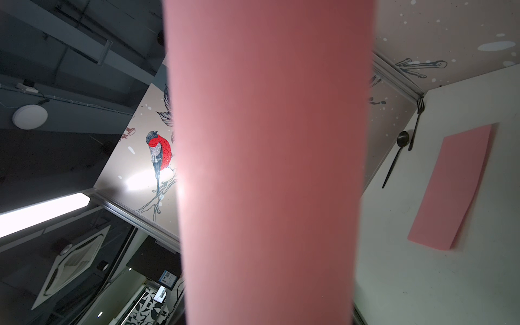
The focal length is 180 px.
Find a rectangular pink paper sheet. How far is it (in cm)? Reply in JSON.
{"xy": [454, 179], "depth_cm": 43.7}
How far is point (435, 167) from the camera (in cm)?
49.6
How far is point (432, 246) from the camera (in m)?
0.41
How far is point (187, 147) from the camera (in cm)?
5.5
